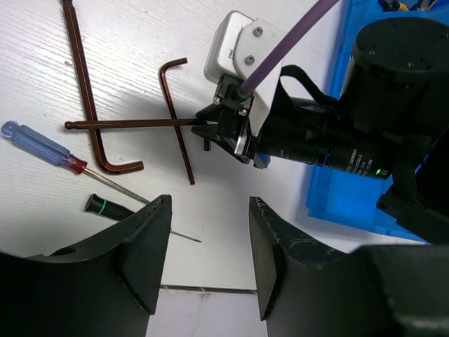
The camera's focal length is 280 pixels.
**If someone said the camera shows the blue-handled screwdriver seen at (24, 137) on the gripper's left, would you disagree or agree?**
Agree

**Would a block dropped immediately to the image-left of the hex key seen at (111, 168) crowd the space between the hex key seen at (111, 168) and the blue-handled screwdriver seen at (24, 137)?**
Yes

